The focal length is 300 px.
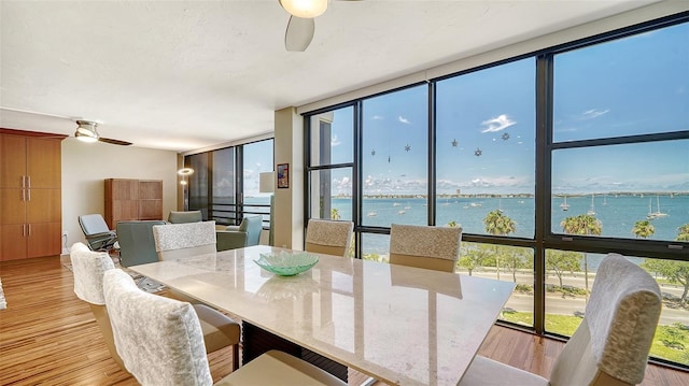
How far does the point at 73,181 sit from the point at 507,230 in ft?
27.1

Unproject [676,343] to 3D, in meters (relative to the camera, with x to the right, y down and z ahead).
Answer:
(2.34, 1.06, 2.09)

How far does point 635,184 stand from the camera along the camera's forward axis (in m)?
2.20

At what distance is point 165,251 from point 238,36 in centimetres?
171

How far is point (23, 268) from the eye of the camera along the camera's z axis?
16.1 feet

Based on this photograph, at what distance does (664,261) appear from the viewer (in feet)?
6.78

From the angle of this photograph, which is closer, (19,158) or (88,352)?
(88,352)

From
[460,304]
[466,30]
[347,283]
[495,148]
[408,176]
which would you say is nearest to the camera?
[460,304]

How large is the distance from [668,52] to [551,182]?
3.70ft

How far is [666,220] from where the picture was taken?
2.07 m

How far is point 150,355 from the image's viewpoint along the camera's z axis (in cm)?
75

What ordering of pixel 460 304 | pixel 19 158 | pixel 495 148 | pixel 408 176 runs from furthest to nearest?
pixel 19 158, pixel 408 176, pixel 495 148, pixel 460 304

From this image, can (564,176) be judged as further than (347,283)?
Yes

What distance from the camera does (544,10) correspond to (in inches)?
80.2

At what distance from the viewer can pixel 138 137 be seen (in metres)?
6.04

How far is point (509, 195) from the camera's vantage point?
2.73m

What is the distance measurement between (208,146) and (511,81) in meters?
6.67

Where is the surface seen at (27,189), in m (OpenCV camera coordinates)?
(-5.92, -0.06, 5.53)

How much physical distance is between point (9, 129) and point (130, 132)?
1.89 m

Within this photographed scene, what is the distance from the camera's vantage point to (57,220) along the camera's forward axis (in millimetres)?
5855

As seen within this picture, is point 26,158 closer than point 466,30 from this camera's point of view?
No

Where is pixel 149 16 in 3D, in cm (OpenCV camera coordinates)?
(-134, -121, 203)

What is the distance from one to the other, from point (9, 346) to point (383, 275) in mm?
3080
